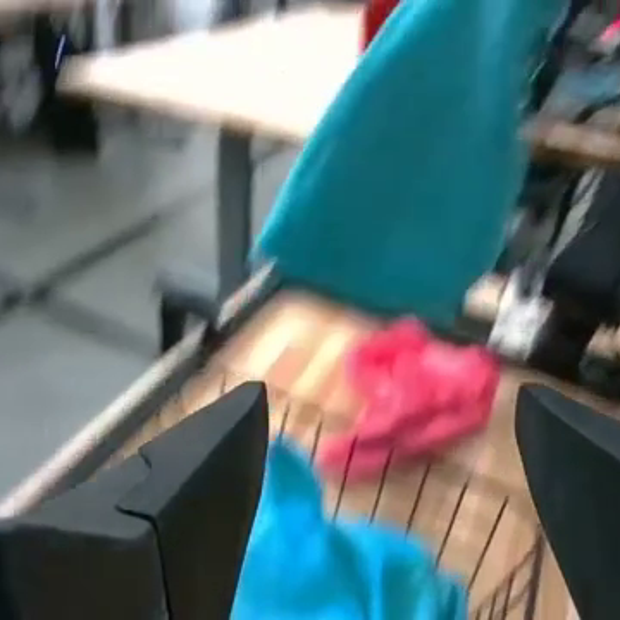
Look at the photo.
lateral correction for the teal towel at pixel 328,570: left
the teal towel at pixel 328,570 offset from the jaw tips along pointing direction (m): 0.182
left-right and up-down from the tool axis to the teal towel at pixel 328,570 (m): 0.024 to the left; 0.220 down
